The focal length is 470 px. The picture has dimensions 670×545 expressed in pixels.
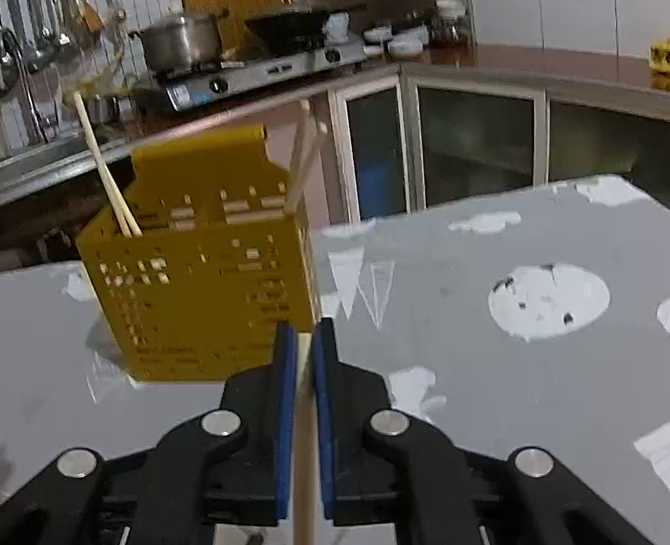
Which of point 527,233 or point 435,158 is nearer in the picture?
point 527,233

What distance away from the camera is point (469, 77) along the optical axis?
4.289 feet

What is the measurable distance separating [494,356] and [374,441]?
27.4 cm

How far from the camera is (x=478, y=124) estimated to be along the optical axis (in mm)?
1403

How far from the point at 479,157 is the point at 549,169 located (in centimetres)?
27.4

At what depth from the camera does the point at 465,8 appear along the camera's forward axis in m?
1.707

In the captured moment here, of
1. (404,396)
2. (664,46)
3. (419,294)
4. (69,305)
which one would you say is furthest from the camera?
(664,46)

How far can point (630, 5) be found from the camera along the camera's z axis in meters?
1.220

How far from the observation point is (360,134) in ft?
4.922

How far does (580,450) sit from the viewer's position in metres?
0.245

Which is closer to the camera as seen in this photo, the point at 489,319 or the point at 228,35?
the point at 489,319

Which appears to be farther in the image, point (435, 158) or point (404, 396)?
point (435, 158)

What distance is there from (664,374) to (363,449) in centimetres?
30.7

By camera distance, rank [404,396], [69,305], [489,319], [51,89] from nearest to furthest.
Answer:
[404,396] → [489,319] → [69,305] → [51,89]

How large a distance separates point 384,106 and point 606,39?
2.996 ft

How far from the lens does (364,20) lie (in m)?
1.940

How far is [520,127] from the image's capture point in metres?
1.276

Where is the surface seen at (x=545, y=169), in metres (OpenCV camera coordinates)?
(0.628, -0.286, 1.266)

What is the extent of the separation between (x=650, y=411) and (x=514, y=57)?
148.2 centimetres

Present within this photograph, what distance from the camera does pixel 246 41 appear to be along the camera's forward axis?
5.333ft

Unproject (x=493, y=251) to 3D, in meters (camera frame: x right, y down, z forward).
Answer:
(0.154, -0.017, 0.437)

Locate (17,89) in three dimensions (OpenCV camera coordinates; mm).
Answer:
(-1037, -568, 1186)

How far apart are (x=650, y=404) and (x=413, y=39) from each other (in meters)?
1.782
